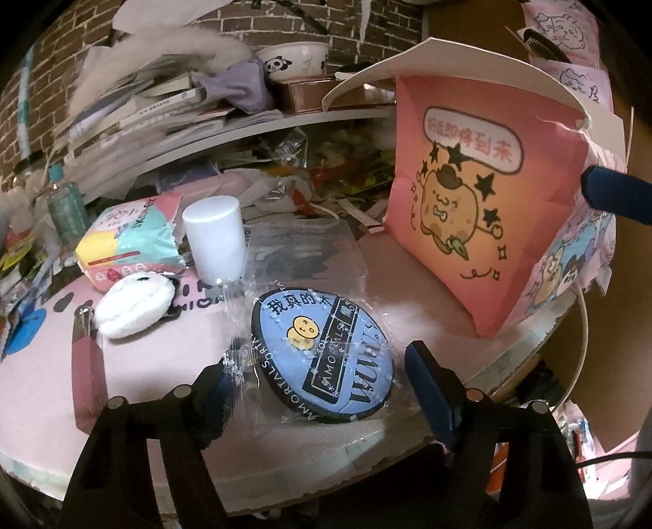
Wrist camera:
At what distance from the camera does the spot at pixel [426, 118] appear?
(A) 0.615 m
(B) 0.286 m
(C) 1.322 m
(D) 0.133 m

(D) 0.133 m

Guess how far the spot at pixel [361, 224] is from the lens.
(A) 0.350 m
(B) 0.524 m
(C) 0.233 m
(D) 0.786 m

(C) 0.233 m

What distance separates the spot at pixel [153, 327] from the camera?
(A) 0.131 m
(B) 0.215 m

(A) 0.131 m

Tell me which of the spot at pixel [518, 152] and the spot at pixel [401, 222] is more distant from the lens.
(A) the spot at pixel [518, 152]
(B) the spot at pixel [401, 222]

(B) the spot at pixel [401, 222]

So how far away from us is the spot at pixel [326, 412] in this picture?
(A) 0.041 m
(B) 0.087 m

(B) 0.087 m

how far away is the spot at pixel [153, 327] from the spot at pixel [361, 224]
(A) 0.104 m
(B) 0.196 m

(B) 0.196 m

